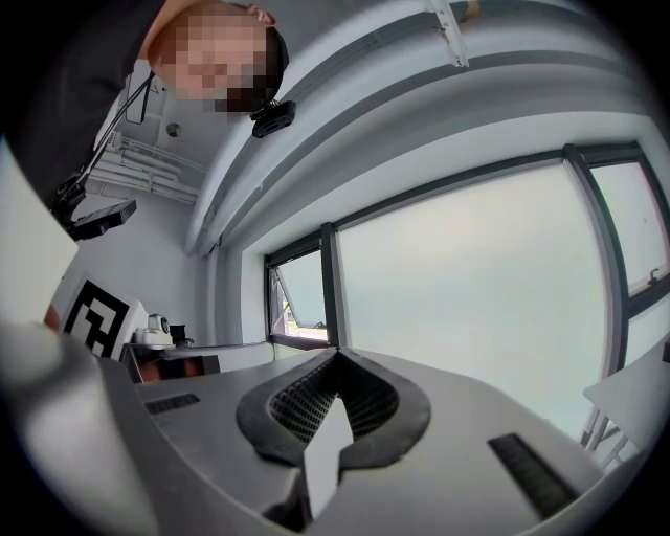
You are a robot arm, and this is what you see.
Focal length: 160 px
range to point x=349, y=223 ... 1.03 m
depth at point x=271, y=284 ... 1.54 m
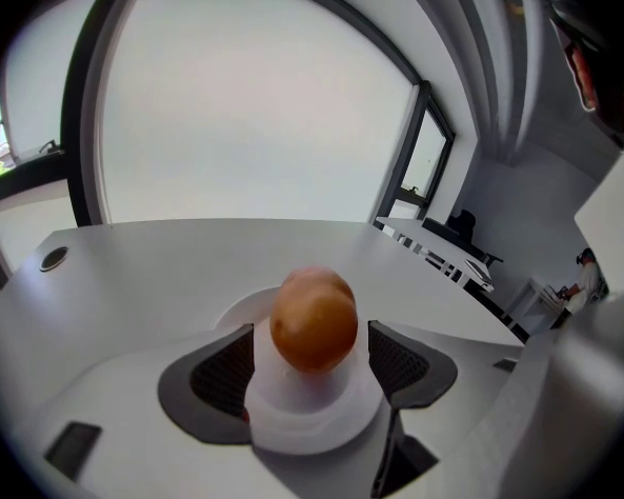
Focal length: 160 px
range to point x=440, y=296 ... 0.28 m
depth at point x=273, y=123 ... 0.54 m
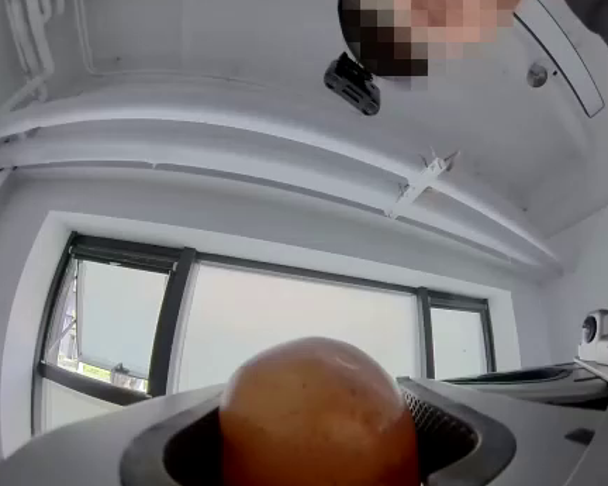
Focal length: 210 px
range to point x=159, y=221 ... 0.95 m
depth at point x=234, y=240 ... 1.06 m
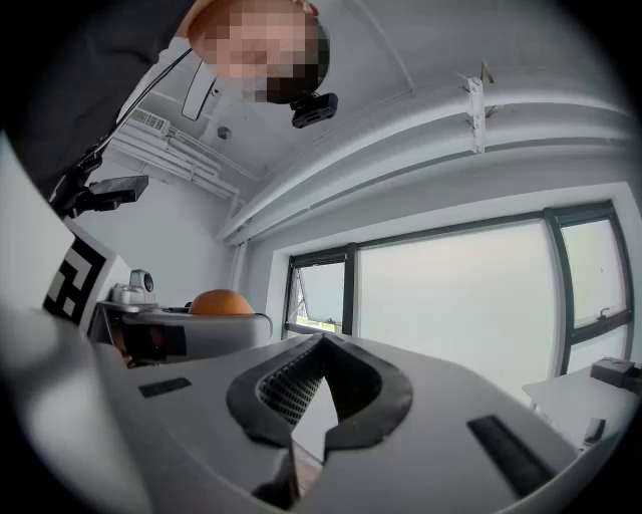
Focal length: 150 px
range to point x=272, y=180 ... 2.10 m
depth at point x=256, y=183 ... 2.44 m
